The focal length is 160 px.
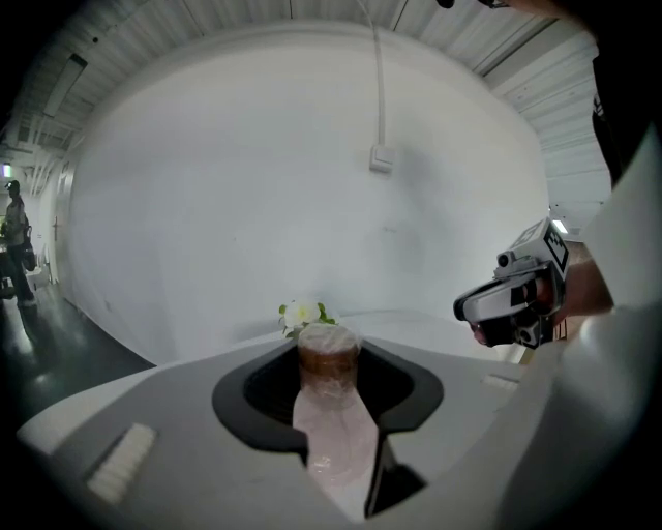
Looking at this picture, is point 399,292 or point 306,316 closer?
point 306,316

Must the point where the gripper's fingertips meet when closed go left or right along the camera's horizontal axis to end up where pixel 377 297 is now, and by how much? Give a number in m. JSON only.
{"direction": "right", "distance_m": 0.182}

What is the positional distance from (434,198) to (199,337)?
1258 mm

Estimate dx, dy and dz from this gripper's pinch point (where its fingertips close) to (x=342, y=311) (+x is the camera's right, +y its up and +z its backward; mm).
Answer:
(44, -135, -491)

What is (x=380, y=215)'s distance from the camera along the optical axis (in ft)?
1.849

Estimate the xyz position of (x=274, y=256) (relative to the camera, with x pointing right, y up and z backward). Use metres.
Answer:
(-0.203, 0.027, -0.557)

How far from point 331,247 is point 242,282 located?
37.0cm

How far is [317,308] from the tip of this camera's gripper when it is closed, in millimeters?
157

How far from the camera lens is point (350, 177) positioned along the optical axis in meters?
0.536

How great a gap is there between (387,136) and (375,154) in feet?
0.507

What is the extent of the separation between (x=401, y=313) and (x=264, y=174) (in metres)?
0.767

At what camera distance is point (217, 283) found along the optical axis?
555mm

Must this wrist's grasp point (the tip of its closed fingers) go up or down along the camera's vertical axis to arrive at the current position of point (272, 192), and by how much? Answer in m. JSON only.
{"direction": "up", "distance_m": 0.316}

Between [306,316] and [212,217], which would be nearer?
[306,316]

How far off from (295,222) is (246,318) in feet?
1.436

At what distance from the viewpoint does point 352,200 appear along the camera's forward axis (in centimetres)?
54.9

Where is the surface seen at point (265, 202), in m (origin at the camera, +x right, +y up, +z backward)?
(-0.236, 0.225, -0.528)

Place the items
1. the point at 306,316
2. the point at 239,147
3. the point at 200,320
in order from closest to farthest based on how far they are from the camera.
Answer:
the point at 306,316 → the point at 239,147 → the point at 200,320

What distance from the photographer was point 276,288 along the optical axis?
574 millimetres

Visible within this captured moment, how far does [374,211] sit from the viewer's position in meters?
0.560

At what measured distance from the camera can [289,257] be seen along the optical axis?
1.842 ft

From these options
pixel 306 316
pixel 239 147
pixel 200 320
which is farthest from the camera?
pixel 200 320

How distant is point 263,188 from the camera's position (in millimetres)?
520

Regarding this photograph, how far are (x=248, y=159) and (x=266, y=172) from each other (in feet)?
0.318

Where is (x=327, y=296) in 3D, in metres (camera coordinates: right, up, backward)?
(-0.009, -0.127, -0.592)

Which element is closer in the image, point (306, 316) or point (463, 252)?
point (306, 316)

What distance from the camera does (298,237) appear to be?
55.4 cm
